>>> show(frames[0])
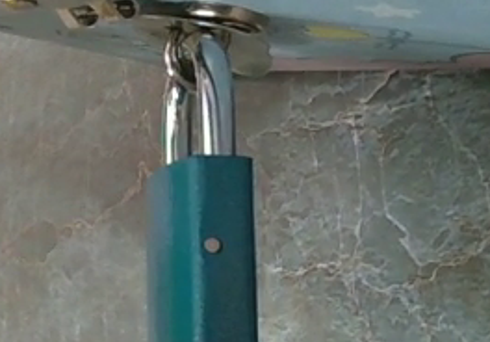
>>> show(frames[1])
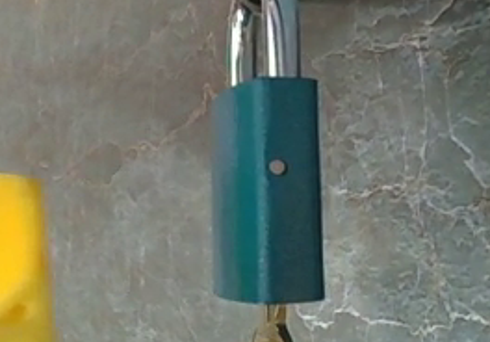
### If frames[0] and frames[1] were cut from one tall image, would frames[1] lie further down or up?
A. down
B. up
A.

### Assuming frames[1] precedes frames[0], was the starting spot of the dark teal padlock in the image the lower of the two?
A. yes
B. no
B.

